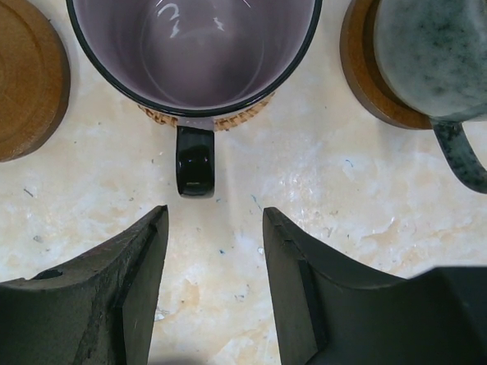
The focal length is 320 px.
Measured along the approach axis, the fingertips are short of the mauve cup at (197, 44) by 10.5 cm.
The coaster at (15, 64) lies roughly 15.3 cm from the fingertips.
The lateral correction needed for the mauve cup at (197, 44) is to the left.
